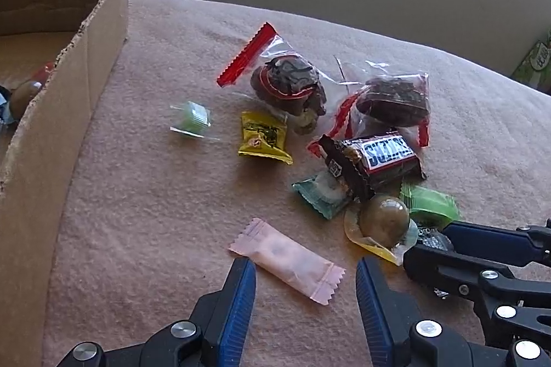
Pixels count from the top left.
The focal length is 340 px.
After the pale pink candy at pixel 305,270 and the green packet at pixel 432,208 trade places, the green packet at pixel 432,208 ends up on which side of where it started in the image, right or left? left
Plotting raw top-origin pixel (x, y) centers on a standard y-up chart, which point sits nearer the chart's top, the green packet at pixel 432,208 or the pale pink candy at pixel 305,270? the pale pink candy
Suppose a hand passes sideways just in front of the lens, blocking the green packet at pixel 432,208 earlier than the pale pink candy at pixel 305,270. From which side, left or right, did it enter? right
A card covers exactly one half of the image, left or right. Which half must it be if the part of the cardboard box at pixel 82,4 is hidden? left
